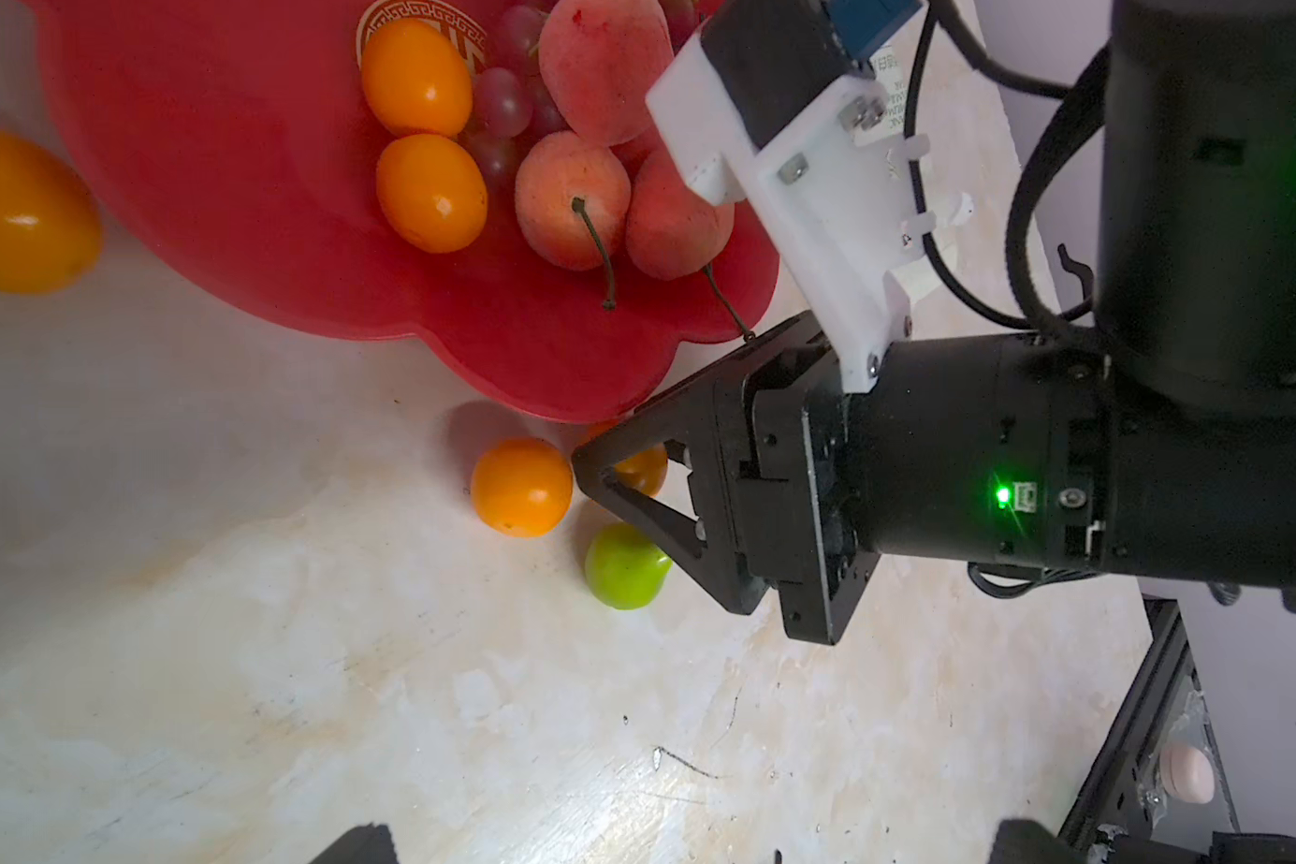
Q: Would a 1.9 in slot accommodate the orange ball near (525,475) widthwise?
a: No
b: Yes
A: b: Yes
Q: Depth reading at the red flower-shaped fruit bowl?
a: 38.6 in
b: 6.6 in
c: 21.4 in
d: 11.9 in
A: b: 6.6 in
Q: If you measured straight from the red flower-shaped fruit bowl near (225,139) to the orange ball near (525,475) with a ruler, what would you get?
a: 4.5 in
b: 1.5 in
c: 2.6 in
d: 7.7 in
A: a: 4.5 in
